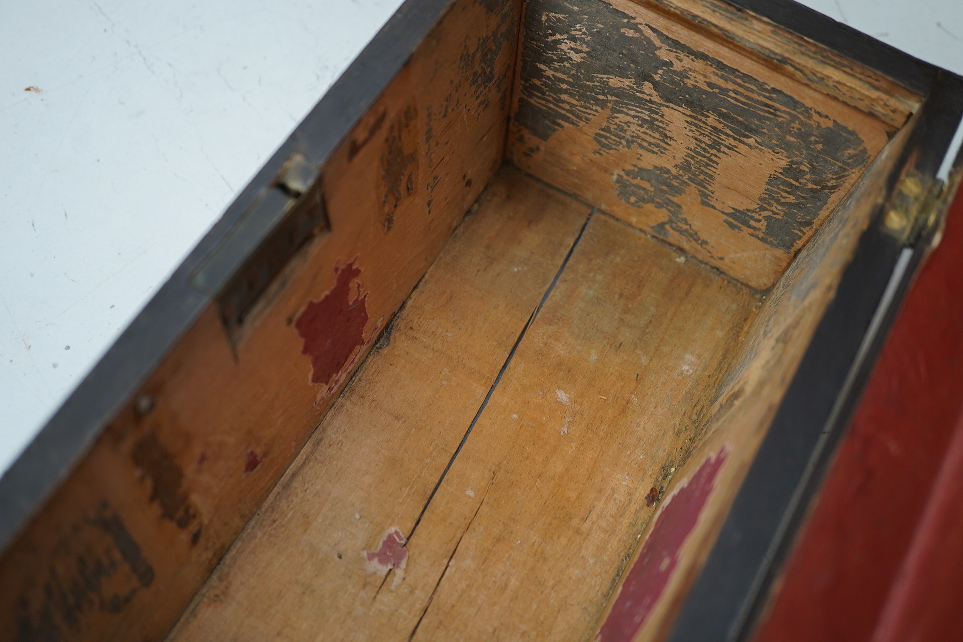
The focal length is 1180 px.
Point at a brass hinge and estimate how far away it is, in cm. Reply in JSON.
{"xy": [914, 208], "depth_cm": 37.5}
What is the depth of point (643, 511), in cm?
44.0
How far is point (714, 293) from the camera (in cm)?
48.6
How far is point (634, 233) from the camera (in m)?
0.500
